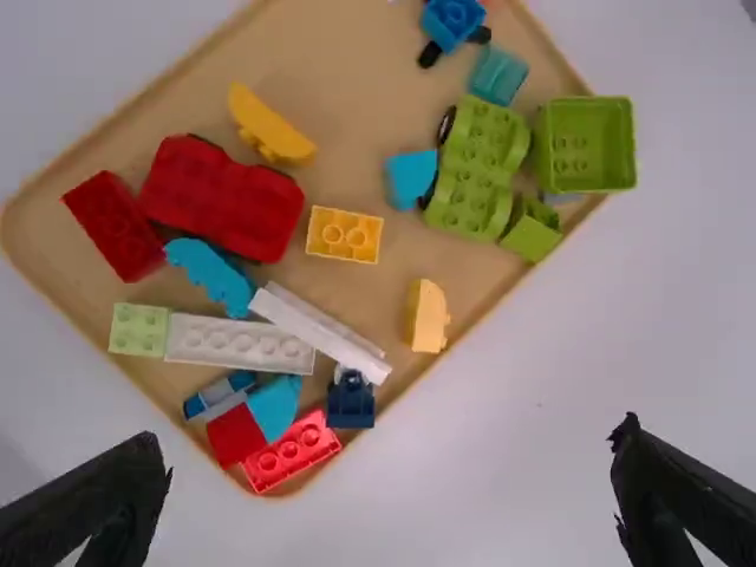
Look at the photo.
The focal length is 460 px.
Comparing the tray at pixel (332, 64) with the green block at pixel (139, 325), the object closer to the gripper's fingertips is the green block.
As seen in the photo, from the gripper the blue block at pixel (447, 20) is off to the right.
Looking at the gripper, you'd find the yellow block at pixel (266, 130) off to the left in this shot.
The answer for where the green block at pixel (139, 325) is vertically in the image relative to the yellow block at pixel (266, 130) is down.
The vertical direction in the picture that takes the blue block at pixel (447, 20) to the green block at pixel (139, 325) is down.
